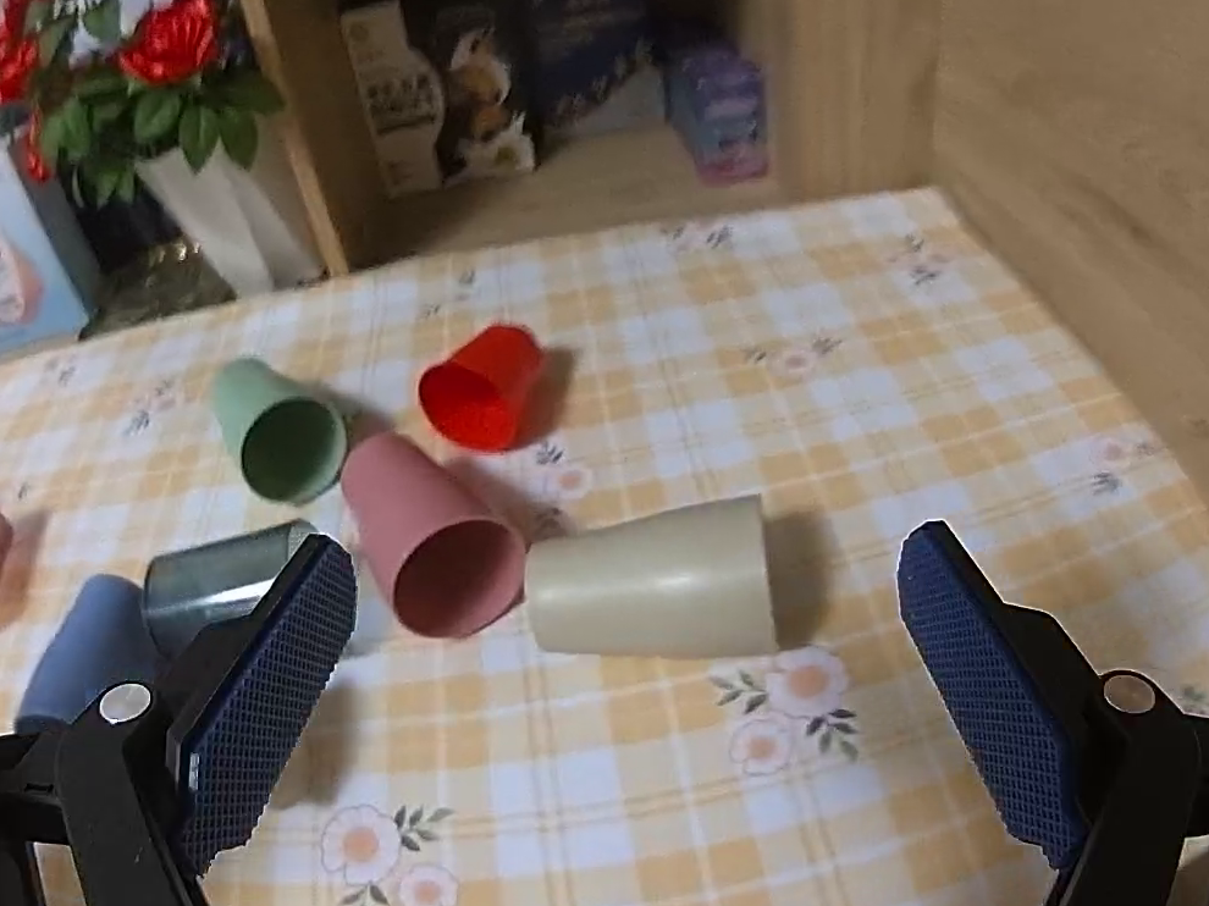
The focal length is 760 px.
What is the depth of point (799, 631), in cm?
33.1
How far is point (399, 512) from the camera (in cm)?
33.3
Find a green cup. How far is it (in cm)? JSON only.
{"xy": [282, 431], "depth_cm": 45.6}
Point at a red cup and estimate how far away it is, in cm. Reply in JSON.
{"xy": [486, 365], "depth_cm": 42.6}
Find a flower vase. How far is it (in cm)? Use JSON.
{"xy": [242, 216], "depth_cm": 60.0}
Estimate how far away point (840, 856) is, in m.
0.242
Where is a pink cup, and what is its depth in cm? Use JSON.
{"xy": [446, 558], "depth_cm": 37.4}
